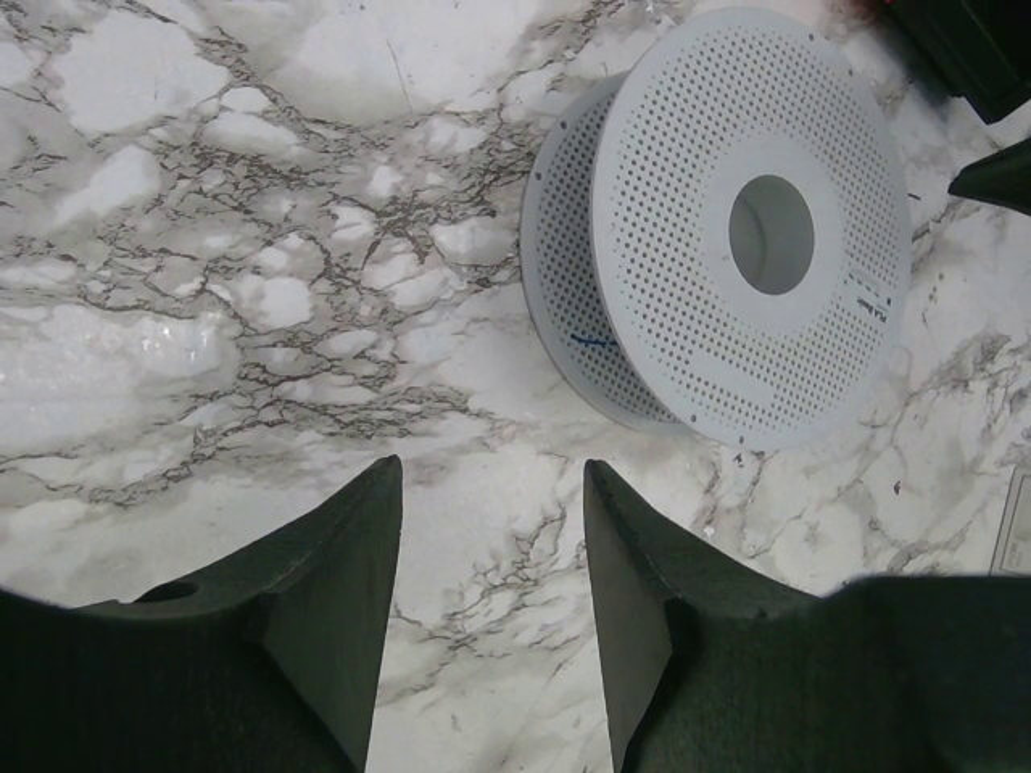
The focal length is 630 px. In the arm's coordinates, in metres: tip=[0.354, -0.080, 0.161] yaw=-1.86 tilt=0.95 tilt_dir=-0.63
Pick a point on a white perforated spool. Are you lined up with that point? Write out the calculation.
White perforated spool: pixel (559, 282)
Spot straight below the gripper: (365, 436)
Offset right in the image ≈ 0.094 m
Offset up in the image ≈ 0.075 m
Image right, in the arm's axes = (cos(yaw), sin(yaw)) = (cos(-1.86), sin(-1.86)) = (-0.285, -0.958)
Image up, in the arm's axes = (-sin(yaw), cos(yaw)) = (0.958, -0.285)
Move = offset right × image right + offset up × image up = 0.094 × (-0.285, -0.958) + 0.075 × (0.958, -0.285) = (0.045, -0.111) m
New position = tip + move = (0.354, -0.080) + (0.045, -0.111) = (0.399, -0.191) m
Distance to move = √(0.045² + (-0.111)²) = 0.120 m
Lined up (within 0.02 m)? 0.120 ≥ 0.02, so no
